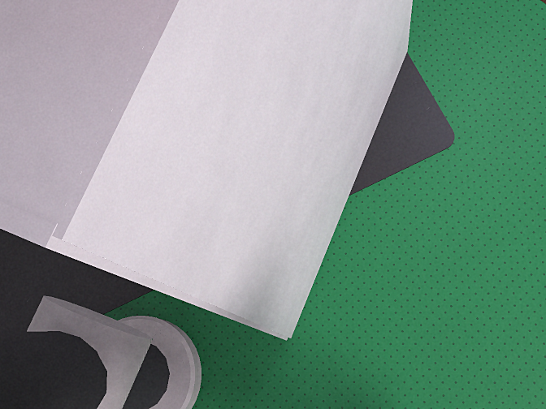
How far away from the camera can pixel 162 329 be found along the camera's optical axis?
727mm

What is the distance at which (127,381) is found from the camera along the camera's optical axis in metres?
0.556

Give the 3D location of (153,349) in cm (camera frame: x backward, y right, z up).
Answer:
(-70.1, -12.8, -15.5)

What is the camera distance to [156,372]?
67.1cm

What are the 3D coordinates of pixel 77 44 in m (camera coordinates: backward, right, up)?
(-0.215, -0.064, 0.052)

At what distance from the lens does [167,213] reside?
26.8cm

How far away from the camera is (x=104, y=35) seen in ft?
0.703

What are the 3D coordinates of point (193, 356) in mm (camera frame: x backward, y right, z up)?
(-722, -87, -168)

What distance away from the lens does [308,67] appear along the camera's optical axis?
0.393m

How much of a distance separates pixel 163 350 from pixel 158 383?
0.049 meters

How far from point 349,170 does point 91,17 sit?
50.8cm

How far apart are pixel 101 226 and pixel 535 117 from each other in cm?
66.2

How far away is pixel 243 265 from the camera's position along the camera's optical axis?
0.416 metres

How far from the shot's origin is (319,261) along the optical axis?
73.4 centimetres

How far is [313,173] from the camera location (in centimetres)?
52.1

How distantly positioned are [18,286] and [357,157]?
437mm
